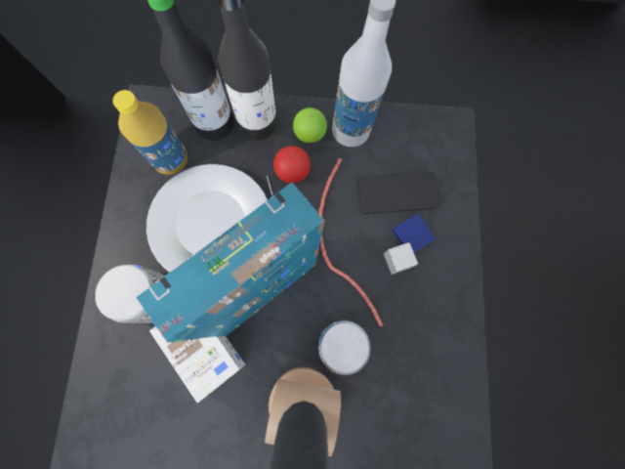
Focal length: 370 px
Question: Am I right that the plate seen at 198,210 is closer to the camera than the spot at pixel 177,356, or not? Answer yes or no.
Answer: No.

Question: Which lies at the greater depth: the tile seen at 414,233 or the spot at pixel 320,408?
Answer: The tile seen at 414,233, it's more distant.

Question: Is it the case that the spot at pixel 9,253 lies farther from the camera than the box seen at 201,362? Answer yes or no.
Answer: Yes.

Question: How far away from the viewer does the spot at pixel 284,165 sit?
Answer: Roughly 65.2 centimetres.

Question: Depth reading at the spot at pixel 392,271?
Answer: Close to 65.9 centimetres.

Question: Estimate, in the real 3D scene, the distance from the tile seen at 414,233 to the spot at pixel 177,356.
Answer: 45.5 centimetres

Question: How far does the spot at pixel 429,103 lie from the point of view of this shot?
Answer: 147.8 centimetres, roughly.

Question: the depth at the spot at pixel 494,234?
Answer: Close to 135.2 centimetres.

